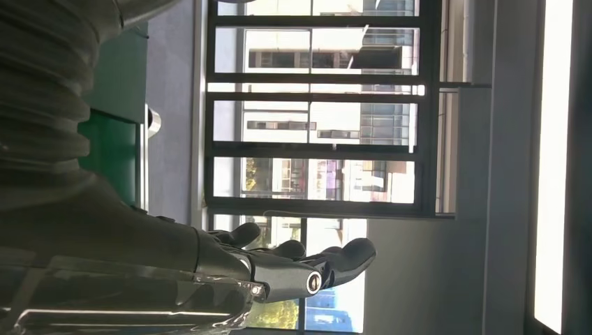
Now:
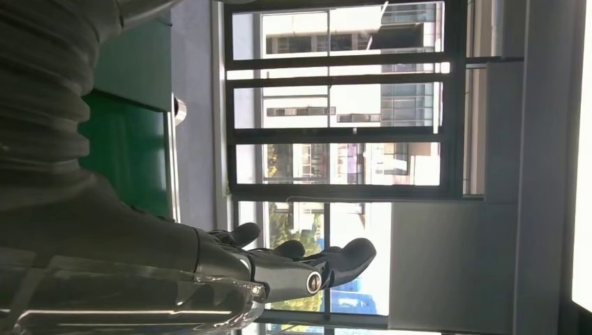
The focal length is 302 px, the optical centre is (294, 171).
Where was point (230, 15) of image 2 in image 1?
[214, 28]
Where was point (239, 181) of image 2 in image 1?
[215, 194]
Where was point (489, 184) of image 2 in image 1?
[460, 204]
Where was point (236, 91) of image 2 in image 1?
[216, 103]
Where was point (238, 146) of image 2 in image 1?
[216, 159]
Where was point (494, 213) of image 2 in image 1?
[465, 232]
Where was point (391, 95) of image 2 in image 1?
[371, 113]
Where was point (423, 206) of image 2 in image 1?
[398, 223]
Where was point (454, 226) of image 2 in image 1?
[428, 243]
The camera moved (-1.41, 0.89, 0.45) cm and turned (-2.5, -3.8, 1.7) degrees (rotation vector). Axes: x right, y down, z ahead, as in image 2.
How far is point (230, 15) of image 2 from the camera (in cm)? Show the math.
Same point in image 1: (214, 28)
Lens distortion: small
With the camera's turn undone = (214, 28) rotated by (2.5, 3.8, -1.7) degrees = (229, 16)
Parallax in x = 229 - 230 = -1 px, too small to triangulate
Depth ≈ 281.3 cm
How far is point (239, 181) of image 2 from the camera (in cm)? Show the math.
Same point in image 1: (215, 194)
Lens distortion: small
With the camera's turn undone = (215, 194) rotated by (2.5, 3.8, -1.7) degrees = (237, 183)
Parallax in x = 237 - 239 = -2 px, too small to triangulate
Depth ≈ 303.2 cm
